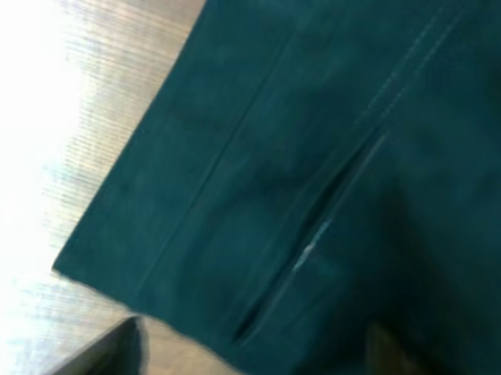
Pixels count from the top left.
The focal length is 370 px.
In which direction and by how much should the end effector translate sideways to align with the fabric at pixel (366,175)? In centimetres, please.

6.0cm to the right.

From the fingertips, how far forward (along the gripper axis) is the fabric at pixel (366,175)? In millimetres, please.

119mm.

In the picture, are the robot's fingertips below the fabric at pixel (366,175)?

Yes.

